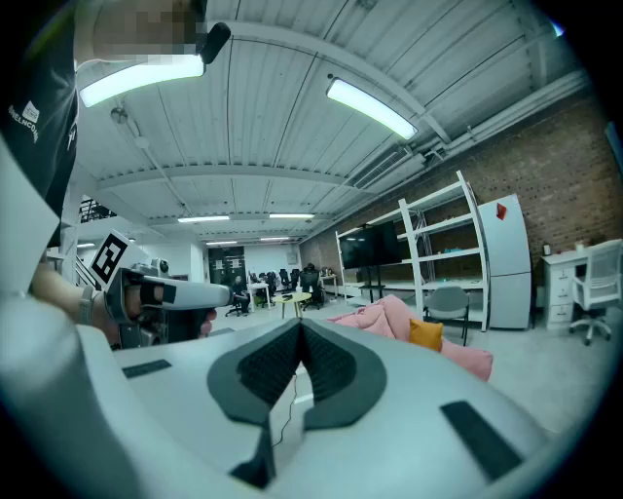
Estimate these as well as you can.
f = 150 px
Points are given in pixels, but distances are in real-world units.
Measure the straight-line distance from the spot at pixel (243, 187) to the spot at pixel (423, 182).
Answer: 3.44m
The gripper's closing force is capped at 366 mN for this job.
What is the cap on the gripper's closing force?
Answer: The closing force is capped at 366 mN.
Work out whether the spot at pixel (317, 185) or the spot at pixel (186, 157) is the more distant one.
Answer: the spot at pixel (317, 185)
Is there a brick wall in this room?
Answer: Yes, on the right side.
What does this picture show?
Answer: It shows a wide fisheye view from a gripper looking out over an open, office-like space with a person at the left.
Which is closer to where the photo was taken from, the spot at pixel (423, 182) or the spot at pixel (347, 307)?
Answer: the spot at pixel (423, 182)
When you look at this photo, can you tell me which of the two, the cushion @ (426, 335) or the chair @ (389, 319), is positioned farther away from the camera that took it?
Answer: the chair
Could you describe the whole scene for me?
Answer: A gripper with dark jaws points into a large, open room with a pale beamed ceiling and bright strip lights. Along a brick wall on the right are white shelves, a large dark screen and a fridge, with pink soft seating nearer the camera. A person stands at the left with a handheld device, and desks and chairs fill the back of the room.
